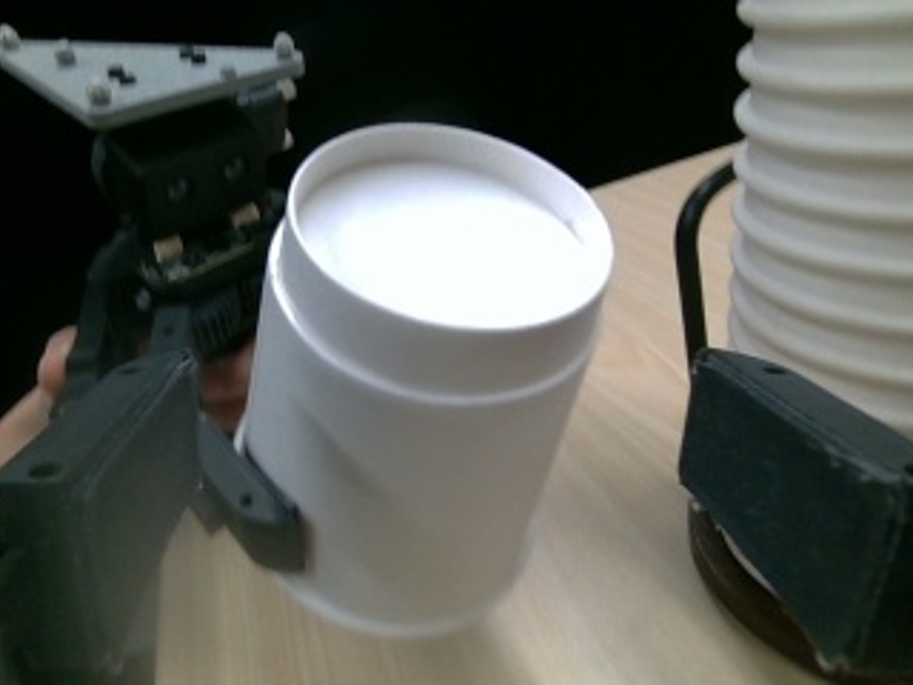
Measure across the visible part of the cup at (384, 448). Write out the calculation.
Actual span ≈ 11.3 cm
Endpoints: (330, 618), (484, 134)
Span in pixels = √((484 − 330)² + (618 − 134)²) = 508 px
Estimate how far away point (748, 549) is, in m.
0.081
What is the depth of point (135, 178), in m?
0.172
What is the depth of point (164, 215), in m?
0.183
